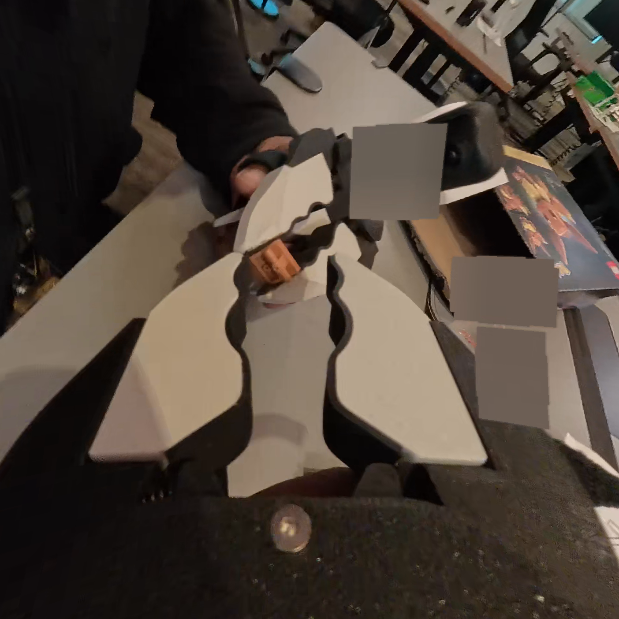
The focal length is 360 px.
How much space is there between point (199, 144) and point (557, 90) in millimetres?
5338

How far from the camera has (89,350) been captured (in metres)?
0.221

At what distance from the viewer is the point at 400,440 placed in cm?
6.9

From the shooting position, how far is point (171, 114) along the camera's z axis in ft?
0.973

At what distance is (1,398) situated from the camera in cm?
18.9

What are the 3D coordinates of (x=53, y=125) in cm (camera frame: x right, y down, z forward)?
(-13.7, -9.8, 17.4)

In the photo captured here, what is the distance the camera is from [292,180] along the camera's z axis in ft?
0.557

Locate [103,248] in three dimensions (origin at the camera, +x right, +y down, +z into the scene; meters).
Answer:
(-0.152, -0.046, 0.249)

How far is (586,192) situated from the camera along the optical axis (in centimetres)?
262.6

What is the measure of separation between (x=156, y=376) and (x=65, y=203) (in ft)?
0.642

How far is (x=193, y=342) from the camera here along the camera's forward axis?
0.085 metres

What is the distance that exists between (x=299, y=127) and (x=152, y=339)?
0.433 m

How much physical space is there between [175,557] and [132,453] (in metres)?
0.021

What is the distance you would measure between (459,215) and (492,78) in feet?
4.821

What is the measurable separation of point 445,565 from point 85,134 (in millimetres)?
256

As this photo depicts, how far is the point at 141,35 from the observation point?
217 millimetres

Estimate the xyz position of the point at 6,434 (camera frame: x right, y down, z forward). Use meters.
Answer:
(-0.162, 0.065, 0.185)

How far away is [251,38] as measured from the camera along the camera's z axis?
1962 millimetres
